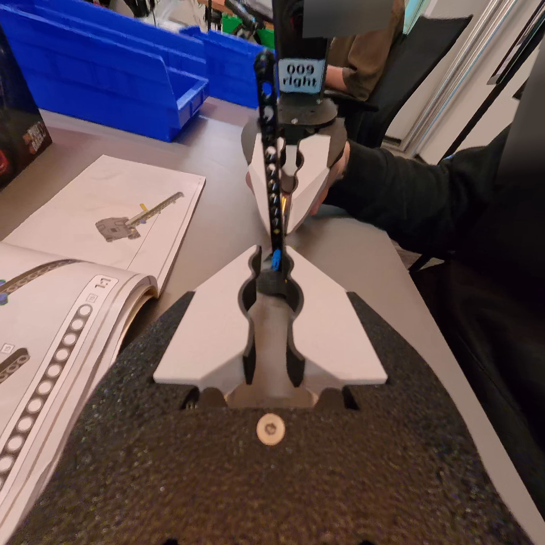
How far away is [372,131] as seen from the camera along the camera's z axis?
105.5cm

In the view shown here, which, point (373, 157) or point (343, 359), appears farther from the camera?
point (373, 157)

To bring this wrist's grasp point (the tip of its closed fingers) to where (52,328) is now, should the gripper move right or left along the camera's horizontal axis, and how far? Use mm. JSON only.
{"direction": "left", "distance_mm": 119}

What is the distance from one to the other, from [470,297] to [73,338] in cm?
36.7

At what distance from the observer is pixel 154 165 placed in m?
0.305

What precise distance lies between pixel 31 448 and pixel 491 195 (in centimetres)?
47.6

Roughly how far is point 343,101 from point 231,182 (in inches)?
35.43

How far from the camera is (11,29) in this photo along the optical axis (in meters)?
0.260

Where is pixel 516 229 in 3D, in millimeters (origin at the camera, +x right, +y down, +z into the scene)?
(261, -46, 245)

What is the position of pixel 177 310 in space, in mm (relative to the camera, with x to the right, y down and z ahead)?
(-36, 14, 87)

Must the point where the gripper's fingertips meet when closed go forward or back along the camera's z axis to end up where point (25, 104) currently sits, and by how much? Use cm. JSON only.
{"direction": "forward", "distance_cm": 8.4}

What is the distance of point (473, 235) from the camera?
0.295m

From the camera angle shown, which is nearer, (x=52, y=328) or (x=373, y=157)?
(x=52, y=328)

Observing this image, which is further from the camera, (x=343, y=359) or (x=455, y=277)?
(x=455, y=277)

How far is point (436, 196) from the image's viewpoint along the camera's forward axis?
0.315 m

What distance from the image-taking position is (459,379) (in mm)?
207

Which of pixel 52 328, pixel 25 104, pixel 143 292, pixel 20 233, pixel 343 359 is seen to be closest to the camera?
pixel 343 359

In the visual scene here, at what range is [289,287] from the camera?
4.11 inches

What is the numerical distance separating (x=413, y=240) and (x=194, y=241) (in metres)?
0.320

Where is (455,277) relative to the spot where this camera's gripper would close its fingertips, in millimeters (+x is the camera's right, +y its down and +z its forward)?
(237, 20, 143)

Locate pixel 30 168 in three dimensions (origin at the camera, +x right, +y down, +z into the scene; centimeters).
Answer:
(-25.9, -11.1, 24.4)

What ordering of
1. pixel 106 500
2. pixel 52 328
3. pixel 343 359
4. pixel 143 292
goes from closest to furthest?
pixel 106 500
pixel 343 359
pixel 52 328
pixel 143 292

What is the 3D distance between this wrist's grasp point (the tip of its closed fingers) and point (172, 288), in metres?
0.100

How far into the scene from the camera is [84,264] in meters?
0.148

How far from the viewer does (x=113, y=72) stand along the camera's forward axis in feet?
0.941

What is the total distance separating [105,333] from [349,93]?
1203mm

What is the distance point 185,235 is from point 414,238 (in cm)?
32.8
